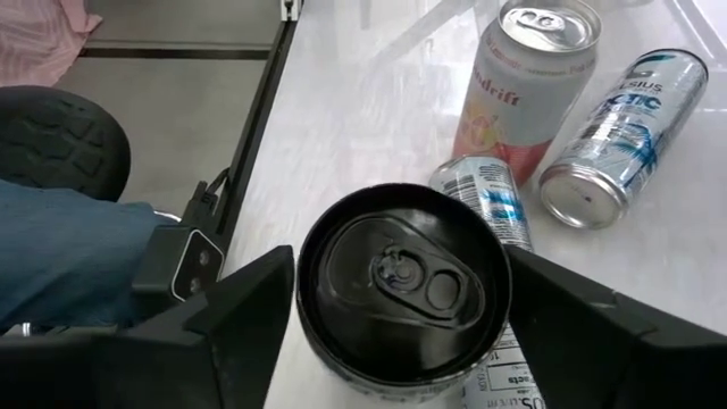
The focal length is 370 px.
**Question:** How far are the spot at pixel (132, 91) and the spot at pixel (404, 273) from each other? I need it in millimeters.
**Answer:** I'd say 1919 millimeters.

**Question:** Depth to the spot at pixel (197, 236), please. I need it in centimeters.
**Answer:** Close to 23.4 centimeters.

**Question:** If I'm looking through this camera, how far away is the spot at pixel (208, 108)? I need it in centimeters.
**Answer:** Its depth is about 154.5 centimeters.

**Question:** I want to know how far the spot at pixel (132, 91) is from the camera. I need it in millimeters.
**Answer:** Close to 1629 millimeters.

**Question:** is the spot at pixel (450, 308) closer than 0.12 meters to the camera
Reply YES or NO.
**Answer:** YES

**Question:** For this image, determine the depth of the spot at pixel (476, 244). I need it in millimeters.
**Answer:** The spot at pixel (476, 244) sits about 104 millimeters away.

